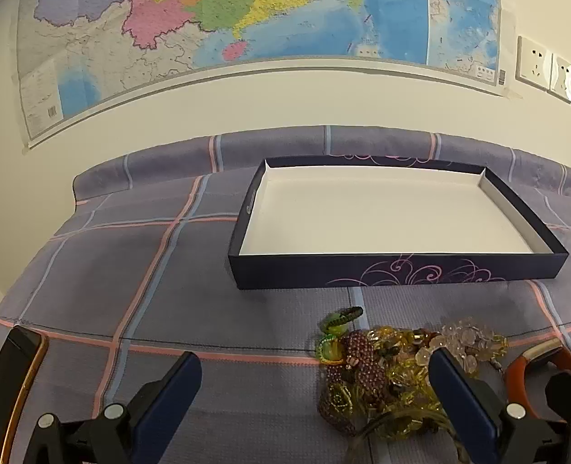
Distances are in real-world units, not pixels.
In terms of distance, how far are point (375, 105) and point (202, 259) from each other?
0.33 m

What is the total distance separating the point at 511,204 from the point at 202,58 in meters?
0.46

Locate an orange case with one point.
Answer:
(7, 402)

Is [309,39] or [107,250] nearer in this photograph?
[107,250]

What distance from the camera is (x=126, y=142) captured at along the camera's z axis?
0.43 meters

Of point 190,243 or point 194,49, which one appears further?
point 194,49

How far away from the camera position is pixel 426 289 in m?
0.18

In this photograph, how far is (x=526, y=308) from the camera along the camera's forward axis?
0.502 ft

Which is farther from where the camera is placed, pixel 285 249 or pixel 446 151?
pixel 446 151

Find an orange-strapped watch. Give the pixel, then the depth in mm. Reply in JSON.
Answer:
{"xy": [535, 371], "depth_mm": 110}

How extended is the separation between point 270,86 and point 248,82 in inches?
1.32

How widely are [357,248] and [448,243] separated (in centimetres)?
8.8

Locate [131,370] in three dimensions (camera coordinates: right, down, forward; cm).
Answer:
(-10.5, 8.5, 14.7)

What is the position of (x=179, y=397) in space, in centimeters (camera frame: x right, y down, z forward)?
(-3.8, 5.5, 7.8)

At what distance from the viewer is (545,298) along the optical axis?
15.5 centimetres

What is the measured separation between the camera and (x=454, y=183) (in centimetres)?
31.8

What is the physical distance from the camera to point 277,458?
102 millimetres

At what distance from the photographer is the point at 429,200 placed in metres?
0.29

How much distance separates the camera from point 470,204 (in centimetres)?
28.0
